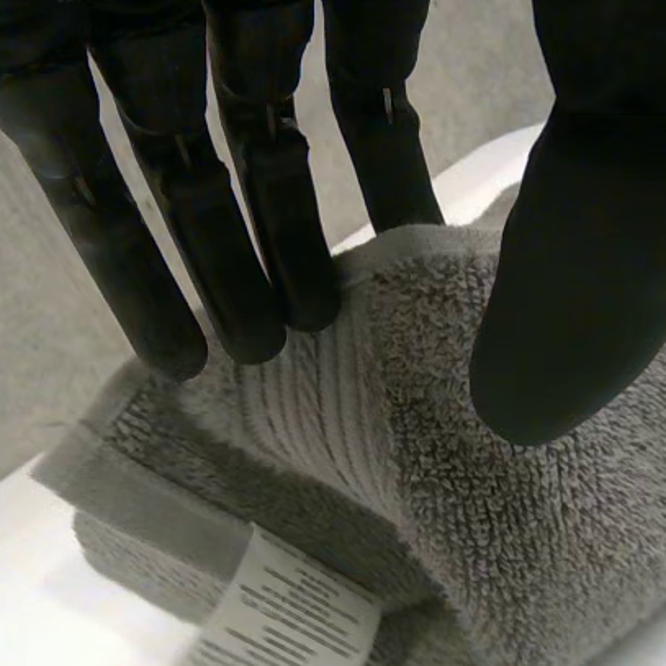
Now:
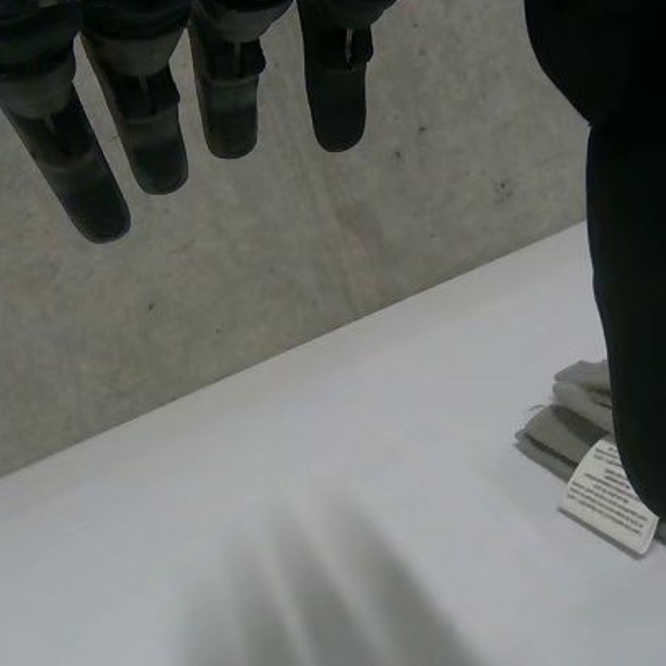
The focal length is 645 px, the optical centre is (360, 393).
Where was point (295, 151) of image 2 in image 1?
[34, 215]
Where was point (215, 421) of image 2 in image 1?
[9, 528]
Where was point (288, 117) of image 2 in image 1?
[18, 180]
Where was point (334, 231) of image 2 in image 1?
[97, 293]
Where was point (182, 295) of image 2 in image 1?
out of view
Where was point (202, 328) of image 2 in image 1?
out of view
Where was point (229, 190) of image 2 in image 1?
out of view
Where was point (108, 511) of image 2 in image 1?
out of view
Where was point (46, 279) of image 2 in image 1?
out of view
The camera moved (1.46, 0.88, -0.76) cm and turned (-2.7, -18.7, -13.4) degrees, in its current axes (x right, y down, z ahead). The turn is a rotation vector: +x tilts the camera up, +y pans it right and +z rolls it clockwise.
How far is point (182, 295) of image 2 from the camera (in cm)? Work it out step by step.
Match in image 1: out of view, so can't triangulate
Depth: about 66.4 cm
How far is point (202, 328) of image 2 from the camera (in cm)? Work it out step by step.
Match in image 1: out of view, so can't triangulate
Depth: about 67.7 cm
